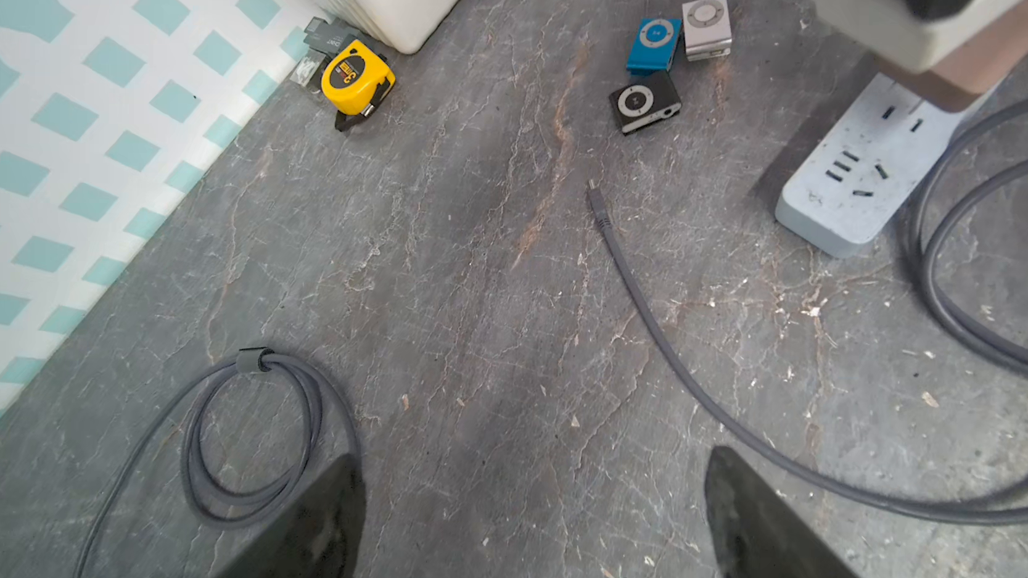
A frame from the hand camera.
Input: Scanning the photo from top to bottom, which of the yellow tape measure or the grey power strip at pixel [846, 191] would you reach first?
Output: the yellow tape measure
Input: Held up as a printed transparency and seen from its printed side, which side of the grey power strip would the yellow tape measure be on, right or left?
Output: left
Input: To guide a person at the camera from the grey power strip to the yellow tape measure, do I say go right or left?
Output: left
